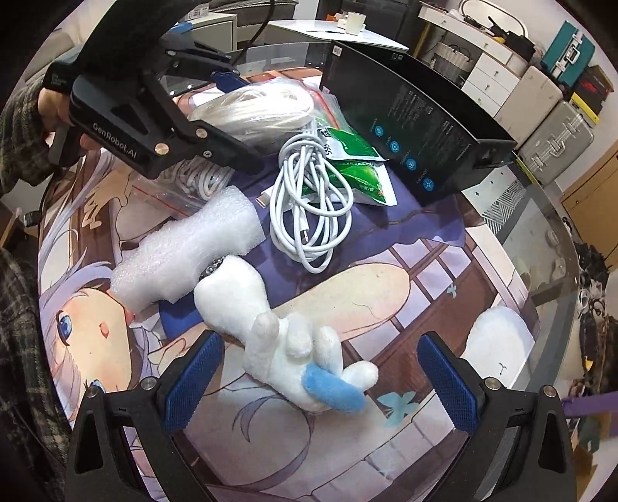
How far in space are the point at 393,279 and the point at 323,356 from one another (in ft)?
0.246

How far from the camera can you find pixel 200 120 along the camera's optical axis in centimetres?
9.8

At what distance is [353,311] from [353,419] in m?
0.063

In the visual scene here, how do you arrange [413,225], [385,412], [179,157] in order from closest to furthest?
[179,157], [385,412], [413,225]

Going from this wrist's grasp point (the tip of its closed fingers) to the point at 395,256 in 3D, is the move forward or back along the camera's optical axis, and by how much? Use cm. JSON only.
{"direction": "forward", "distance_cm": 2.4}

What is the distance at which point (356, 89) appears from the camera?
0.166 m

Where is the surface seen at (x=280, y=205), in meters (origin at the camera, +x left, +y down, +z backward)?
(0.021, -0.032, -0.119)

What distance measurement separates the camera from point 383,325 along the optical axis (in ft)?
0.438

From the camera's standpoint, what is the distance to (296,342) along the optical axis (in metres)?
0.092

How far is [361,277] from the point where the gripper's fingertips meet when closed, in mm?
41

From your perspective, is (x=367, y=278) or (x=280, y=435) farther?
(x=367, y=278)

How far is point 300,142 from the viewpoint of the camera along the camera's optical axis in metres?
0.126

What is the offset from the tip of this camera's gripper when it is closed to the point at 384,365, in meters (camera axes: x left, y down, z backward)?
(-0.036, 0.020, 0.004)

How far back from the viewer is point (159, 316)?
112 millimetres

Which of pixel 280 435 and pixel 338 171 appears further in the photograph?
pixel 338 171

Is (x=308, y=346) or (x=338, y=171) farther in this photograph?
(x=338, y=171)

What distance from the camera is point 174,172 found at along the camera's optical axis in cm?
12.4

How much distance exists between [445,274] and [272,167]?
0.490 ft

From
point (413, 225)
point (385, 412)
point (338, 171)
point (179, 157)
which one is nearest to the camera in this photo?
point (179, 157)

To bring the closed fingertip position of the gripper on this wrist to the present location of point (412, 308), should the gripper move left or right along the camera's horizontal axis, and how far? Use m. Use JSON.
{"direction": "right", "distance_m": 0.057}

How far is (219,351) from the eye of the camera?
3.98 inches

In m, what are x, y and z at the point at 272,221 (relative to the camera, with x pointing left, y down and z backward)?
(0.024, -0.023, -0.117)

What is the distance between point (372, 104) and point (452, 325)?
0.605ft

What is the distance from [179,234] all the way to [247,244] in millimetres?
38

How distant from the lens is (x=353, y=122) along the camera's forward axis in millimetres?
191

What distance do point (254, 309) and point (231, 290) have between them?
1.4 centimetres

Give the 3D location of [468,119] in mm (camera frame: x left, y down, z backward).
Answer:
(-156, -156, -177)
